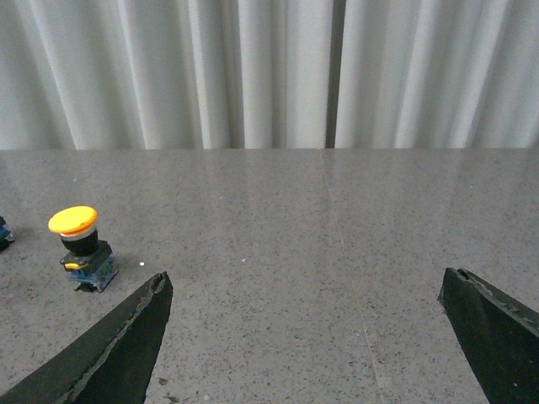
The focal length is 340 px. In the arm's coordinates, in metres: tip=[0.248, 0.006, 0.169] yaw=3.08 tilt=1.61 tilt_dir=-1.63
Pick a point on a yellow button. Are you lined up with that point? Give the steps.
Yellow button: pixel (73, 220)
Spot straight below the gripper: below the image
Offset right in the image ≈ -0.183 m
Offset up in the image ≈ 0.172 m
Image right, in the arm's axes = (cos(yaw), sin(yaw)) = (cos(3.08), sin(3.08)) = (-0.998, 0.062)
Image up, in the arm's axes = (-sin(yaw), cos(yaw)) = (-0.062, -0.998)
Move = offset right · image right + offset up · image up = -0.183 · (-0.998, 0.062) + 0.172 · (-0.062, -0.998) = (0.172, -0.183) m
Target = tip + move = (0.248, 0.006) + (0.172, -0.183) = (0.420, -0.177) m
Length of the move = √(0.172² + (-0.183)²) = 0.251 m
Lined up (within 0.02 m)? 0.251 ≥ 0.02, so no
